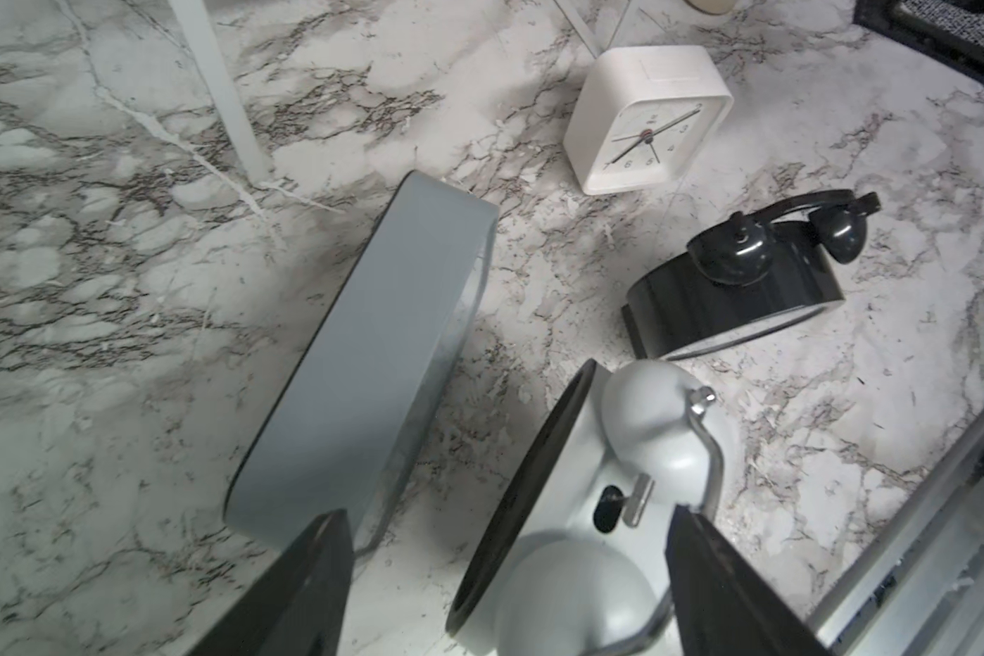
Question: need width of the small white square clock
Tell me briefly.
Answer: That'd be about 101 millimeters.

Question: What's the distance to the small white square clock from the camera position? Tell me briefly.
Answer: The small white square clock sits about 269 millimeters away.

